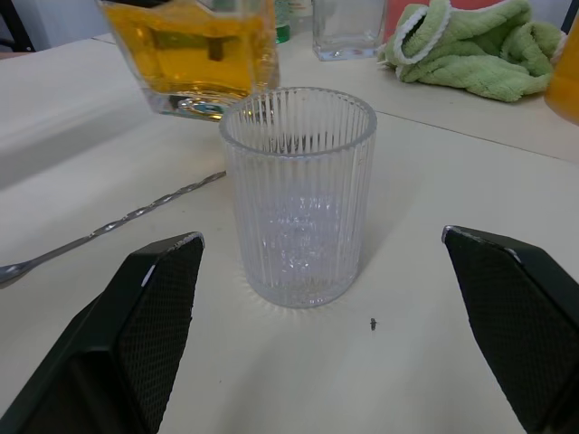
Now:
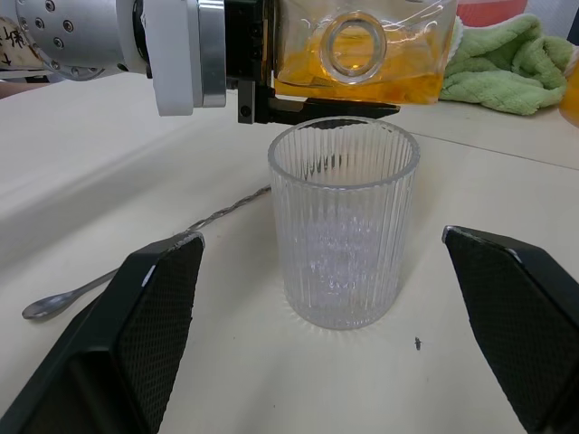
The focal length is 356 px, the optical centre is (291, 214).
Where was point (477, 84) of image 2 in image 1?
[463, 68]
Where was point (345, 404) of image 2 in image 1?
[292, 382]
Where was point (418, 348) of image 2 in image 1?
[373, 328]
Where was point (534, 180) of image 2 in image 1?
[510, 166]
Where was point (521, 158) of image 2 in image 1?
[500, 144]
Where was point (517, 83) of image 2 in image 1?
[502, 69]
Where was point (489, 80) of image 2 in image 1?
[475, 65]
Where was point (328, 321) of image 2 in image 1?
[284, 298]
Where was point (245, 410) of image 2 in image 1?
[190, 384]
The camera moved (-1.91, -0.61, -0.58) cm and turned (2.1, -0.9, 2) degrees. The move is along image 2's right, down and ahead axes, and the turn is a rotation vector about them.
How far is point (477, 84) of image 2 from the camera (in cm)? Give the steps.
Match in image 1: (463, 68)
Lens distortion: small
Corrected for the turn = (463, 68) rotated by (-2.1, 0.9, -2) degrees = (462, 76)
Shift in x = 462 - 477 = -15 px
Pixels from centre = 462 - 291 = 171 px
Depth = (focal length * move right - pixels from centre * move ahead) / shift = (356 * (-1.91) - 171 * (-0.58)) / (-15) = (-679.96 - (-99.18)) / (-15) = -580.78 / (-15) = 38.7 cm
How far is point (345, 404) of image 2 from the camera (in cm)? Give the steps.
Match in image 1: (292, 382)
Lens distortion: small
Corrected for the turn = (292, 382) rotated by (-2.1, 0.9, -2) degrees = (304, 398)
Shift in x = 304 - 345 = -41 px
Pixels from centre = 304 - 291 = 13 px
Depth = (focal length * move right - pixels from centre * move ahead) / shift = (356 * (-1.91) - 13 * (-0.58)) / (-41) = (-679.96 - (-7.54)) / (-41) = -672.42 / (-41) = 16.4 cm
